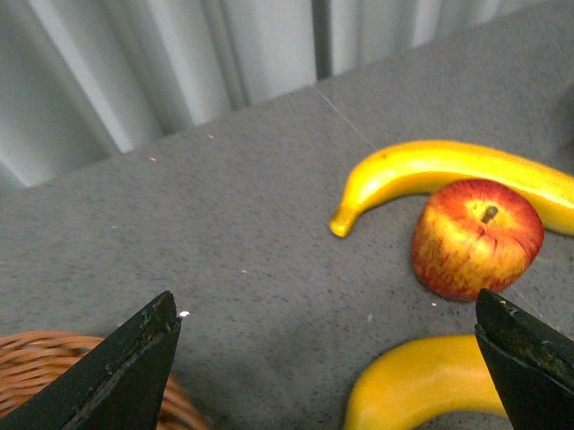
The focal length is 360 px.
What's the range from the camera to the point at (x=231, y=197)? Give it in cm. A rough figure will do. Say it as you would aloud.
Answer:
Thirty-two centimetres
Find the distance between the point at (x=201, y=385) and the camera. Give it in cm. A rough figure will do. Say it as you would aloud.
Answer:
Twenty-two centimetres
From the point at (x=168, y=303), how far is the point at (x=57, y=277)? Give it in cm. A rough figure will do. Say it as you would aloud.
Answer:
Twenty-five centimetres
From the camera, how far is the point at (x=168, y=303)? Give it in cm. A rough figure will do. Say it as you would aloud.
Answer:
Nine centimetres
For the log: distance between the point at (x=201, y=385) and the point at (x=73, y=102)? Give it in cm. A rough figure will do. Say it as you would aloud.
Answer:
Thirty-one centimetres
